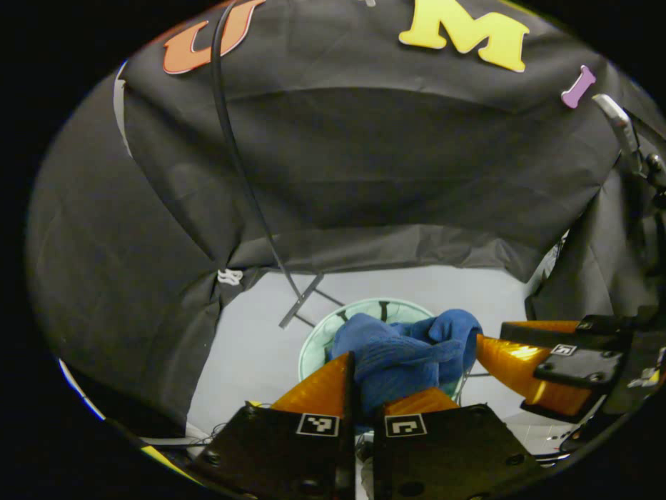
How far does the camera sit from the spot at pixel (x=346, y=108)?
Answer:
460 mm
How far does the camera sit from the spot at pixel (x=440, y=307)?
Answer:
865 mm
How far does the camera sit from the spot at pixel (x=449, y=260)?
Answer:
937 mm
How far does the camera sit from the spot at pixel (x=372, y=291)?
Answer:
942 mm
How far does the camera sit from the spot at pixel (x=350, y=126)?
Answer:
504 mm
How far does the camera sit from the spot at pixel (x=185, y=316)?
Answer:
829 mm
